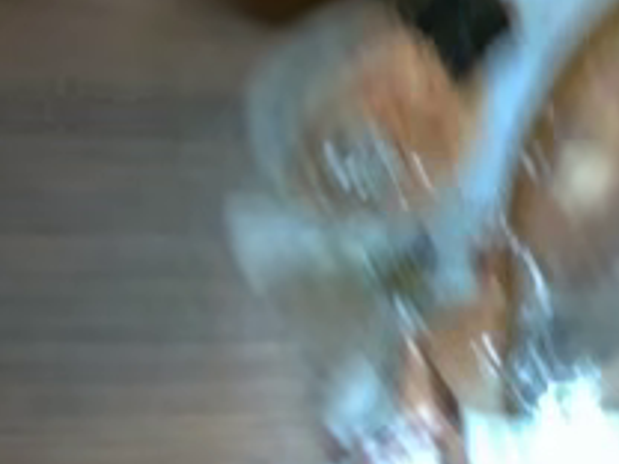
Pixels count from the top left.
what depth is point (435,358) at
Measure in centimeters. Reply in plain English.
Point (435,358) sits about 16.8 cm away.
Depth to point (483,200), please. Measure in centimeters. Reply in plain English.
Close to 15.3 cm.
Looking at this photo, is point (191,99) or point (162,358) farther from where the picture was taken? Reply in plain English.
Point (162,358), it's more distant.
depth of point (156,40)
Measure in centimeters. Reply in plain English.
That's 15.1 cm.
Report the depth value at point (409,227). Measure in centimeters. Reply in plain English.
Estimated at 15.8 cm.
How much is the distance from point (483,200) to point (156,40)? Measure in centimeters. Reply in plain English.
Straight line: 5.4 cm.
In this picture, how far from the camera is point (162,7)? Measure in centimeters. Reply in plain English.
Looks like 14.8 cm.
